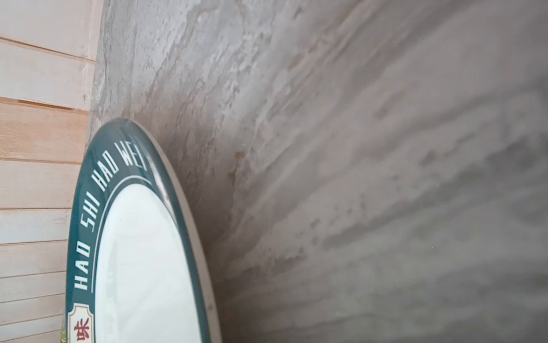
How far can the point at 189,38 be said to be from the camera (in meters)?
0.127

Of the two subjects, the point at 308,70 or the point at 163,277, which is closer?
the point at 308,70

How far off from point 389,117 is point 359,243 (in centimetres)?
2.6

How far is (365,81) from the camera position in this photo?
7.1cm

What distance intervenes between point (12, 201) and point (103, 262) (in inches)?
8.86

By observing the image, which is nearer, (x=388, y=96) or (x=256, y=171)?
(x=388, y=96)

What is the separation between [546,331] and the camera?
5.0cm

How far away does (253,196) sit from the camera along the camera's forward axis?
0.097m

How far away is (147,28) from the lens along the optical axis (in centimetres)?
16.2

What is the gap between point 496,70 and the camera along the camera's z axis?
5.6 centimetres

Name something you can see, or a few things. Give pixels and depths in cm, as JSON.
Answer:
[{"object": "white lettered plate", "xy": [144, 286], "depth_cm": 13.9}]

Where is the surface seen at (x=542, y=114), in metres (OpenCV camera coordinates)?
(0.038, -0.007, 0.052)

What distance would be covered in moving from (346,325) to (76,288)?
0.199 metres

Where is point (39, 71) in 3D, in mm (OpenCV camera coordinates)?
(-197, -78, 230)

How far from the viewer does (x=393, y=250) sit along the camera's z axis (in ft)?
0.215

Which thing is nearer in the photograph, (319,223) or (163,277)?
(319,223)

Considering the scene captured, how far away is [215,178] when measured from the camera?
0.112m
